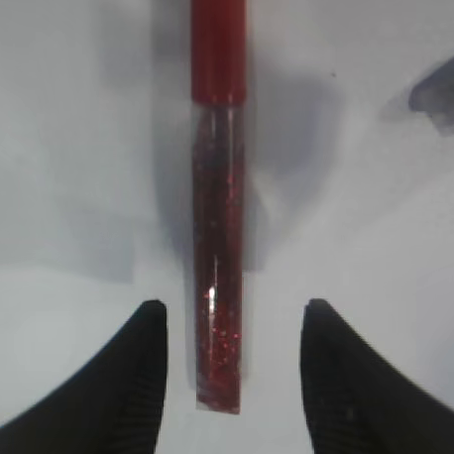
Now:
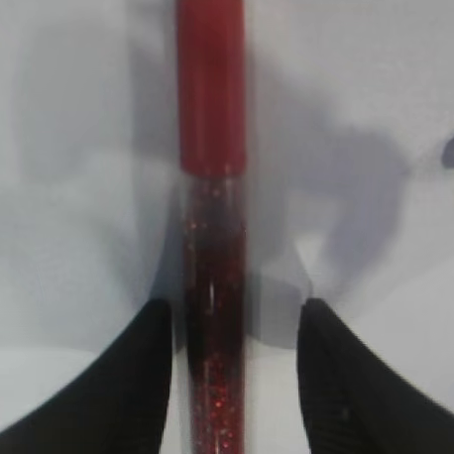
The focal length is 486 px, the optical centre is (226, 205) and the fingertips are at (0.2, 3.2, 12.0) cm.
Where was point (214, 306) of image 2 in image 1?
[218, 220]
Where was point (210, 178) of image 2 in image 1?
[216, 108]
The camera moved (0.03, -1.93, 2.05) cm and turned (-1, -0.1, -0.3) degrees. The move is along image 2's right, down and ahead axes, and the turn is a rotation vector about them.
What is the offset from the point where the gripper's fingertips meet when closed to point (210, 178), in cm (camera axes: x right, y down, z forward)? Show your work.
In image 1: (216, 108)
Lens distortion: small
With the camera's turn undone = (216, 108) rotated by (1, 0.1, 0.3) degrees = (217, 99)
Parallax in y = 99 - 178 = -79 px
Pixels from centre = 99 - 205 = -106 px
Depth = (focal length · move down - pixels from centre · move ahead) / parallax = (486 · (-1.93) - (-106) · 2.05) / (-79) = (-937.98 - (-217.3)) / (-79) = -720.68 / (-79) = 9.1 cm
Right of the camera = (x - centre x) · depth / focal length = (210 - 226) · 9.1 / 486 = -0.3 cm
Down from the camera = (y - centre y) · depth / focal length = (178 - 205) · 9.1 / 486 = -0.5 cm
From the fingertips = (right, down, depth) - fingertips = (-0.3, -0.5, 9.1) - (0.2, 3.2, 12.0) = (-0.5, -3.7, -2.9) cm
Between the fingers? no
